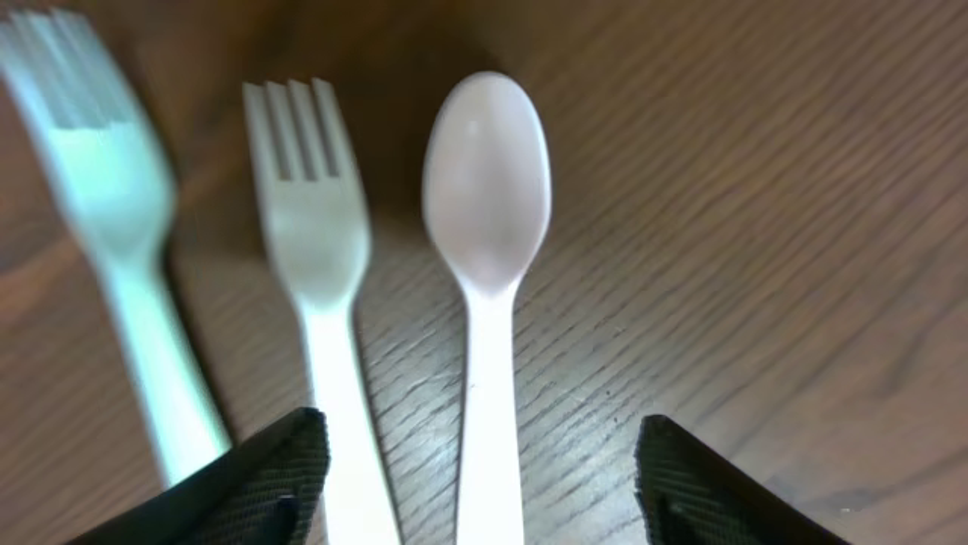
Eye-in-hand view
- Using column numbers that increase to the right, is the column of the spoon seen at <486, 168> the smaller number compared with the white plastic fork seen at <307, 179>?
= no
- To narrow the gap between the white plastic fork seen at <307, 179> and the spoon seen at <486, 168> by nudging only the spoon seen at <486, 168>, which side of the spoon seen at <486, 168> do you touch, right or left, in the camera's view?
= right
